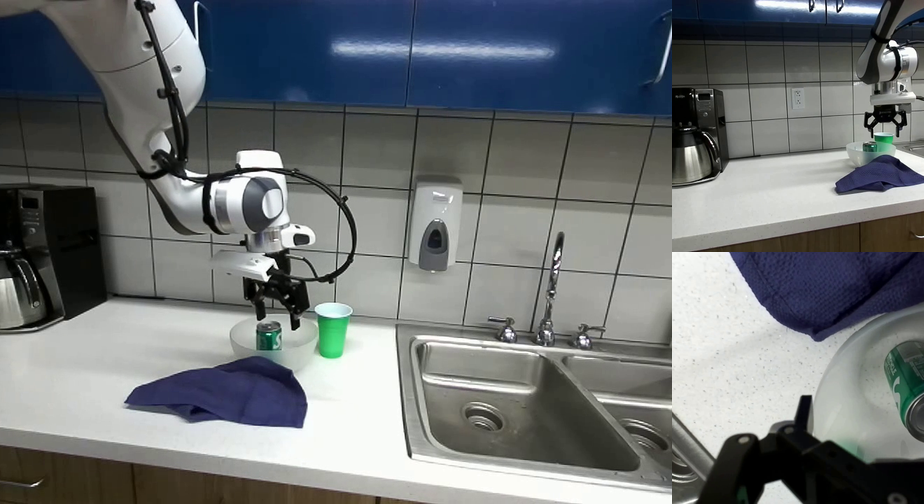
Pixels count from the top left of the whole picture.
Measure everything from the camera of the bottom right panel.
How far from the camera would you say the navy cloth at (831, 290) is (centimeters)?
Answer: 22.9
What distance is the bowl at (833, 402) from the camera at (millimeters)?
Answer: 275
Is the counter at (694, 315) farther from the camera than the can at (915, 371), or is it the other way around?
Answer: counter
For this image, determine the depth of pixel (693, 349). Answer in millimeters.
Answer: 311
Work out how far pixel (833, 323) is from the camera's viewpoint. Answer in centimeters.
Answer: 25.2
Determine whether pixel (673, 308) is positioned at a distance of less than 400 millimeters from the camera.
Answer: yep
